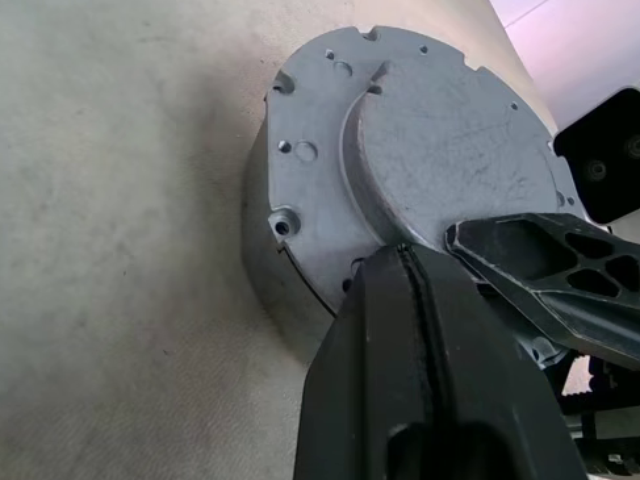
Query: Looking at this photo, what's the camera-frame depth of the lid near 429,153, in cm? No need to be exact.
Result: about 12 cm
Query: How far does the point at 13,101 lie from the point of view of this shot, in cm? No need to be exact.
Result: about 11 cm
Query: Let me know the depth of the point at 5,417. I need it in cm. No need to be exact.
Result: about 8 cm
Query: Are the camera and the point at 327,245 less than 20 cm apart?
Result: yes
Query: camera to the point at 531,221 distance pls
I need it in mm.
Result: about 113 mm
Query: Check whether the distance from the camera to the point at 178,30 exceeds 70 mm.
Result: yes
